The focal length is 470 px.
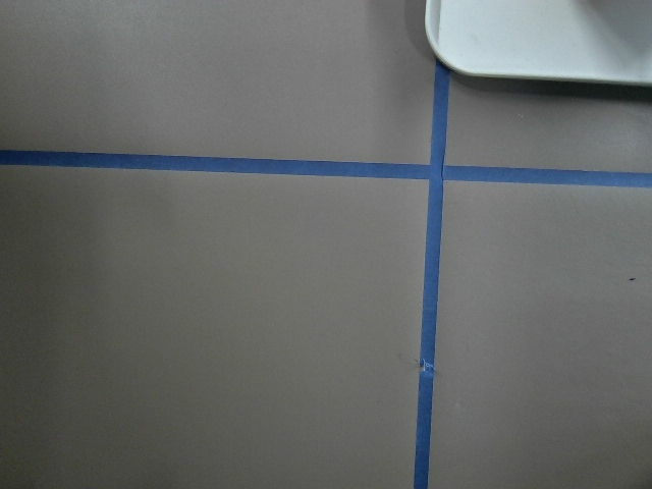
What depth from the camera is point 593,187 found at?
0.318 meters

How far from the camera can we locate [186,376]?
1.091 feet

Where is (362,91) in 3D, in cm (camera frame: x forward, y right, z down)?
(31.6, 2.4, -10.4)

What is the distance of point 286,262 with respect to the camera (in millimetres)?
325

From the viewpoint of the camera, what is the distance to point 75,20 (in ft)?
1.040

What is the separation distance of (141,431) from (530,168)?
12.82 inches

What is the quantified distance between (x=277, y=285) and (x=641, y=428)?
0.897ft

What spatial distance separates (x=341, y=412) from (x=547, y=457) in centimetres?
14.8

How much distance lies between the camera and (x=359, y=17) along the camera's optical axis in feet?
1.027

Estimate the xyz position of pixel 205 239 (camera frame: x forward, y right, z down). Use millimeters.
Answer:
(325, -83, -5)

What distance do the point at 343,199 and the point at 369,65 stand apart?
0.090 m

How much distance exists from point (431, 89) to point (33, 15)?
0.273 m

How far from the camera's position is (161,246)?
32.6 cm

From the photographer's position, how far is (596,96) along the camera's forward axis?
314 mm

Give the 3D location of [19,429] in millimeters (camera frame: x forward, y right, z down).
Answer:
(337, -219, 130)

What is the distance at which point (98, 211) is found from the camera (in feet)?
1.067

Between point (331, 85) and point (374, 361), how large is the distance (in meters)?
0.190

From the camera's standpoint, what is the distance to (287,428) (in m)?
0.334
